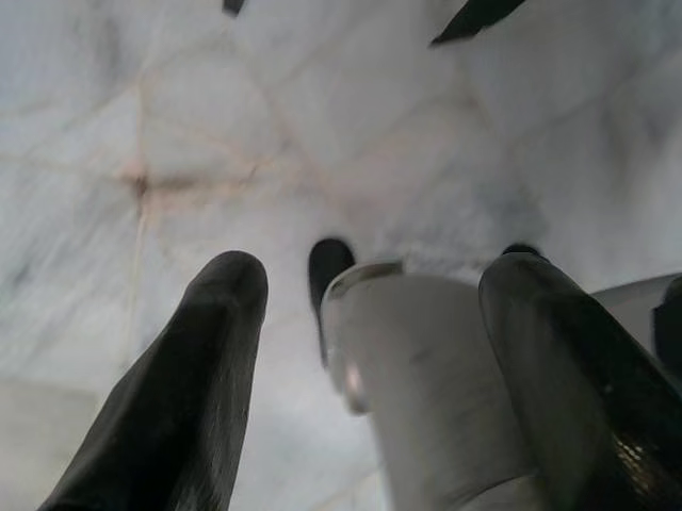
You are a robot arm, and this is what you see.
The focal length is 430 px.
Question: Point (169,180) further away than point (526,280)? (yes/no)
Answer: yes

Question: distance camera point (322,67)
Report lengths in inches.
Answer: Approximately 22.9 inches.

Question: Can you tell how far point (115,60) is from the camera in inches?
Answer: The camera is 22.4 inches from point (115,60).

